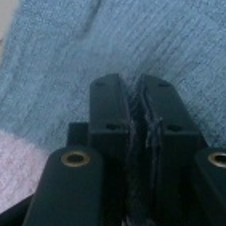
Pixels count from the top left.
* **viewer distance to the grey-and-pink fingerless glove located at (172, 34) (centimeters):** 11.1
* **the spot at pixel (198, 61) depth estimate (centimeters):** 10.9
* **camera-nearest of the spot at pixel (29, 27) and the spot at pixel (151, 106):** spot at pixel (151, 106)
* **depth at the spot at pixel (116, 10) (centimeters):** 11.5
